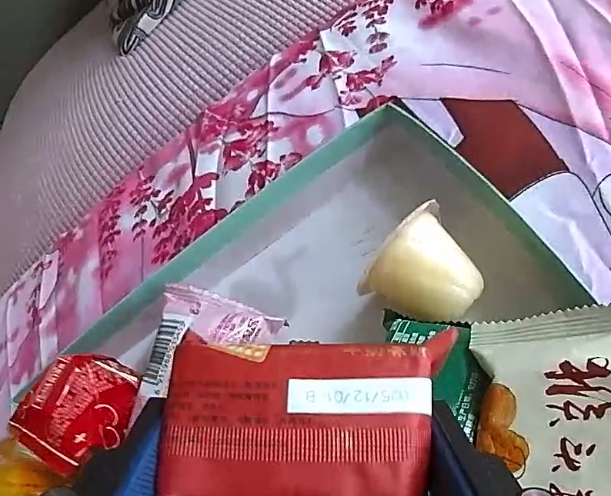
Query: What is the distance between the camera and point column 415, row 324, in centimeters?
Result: 16.8 centimeters
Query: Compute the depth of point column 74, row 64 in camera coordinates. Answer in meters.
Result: 0.537 meters
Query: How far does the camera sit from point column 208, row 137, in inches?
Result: 12.9 inches
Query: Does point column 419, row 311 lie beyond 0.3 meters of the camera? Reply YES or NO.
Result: NO
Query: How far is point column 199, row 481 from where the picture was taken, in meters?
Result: 0.094 meters
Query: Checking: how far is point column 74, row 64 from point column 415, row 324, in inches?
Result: 22.5 inches
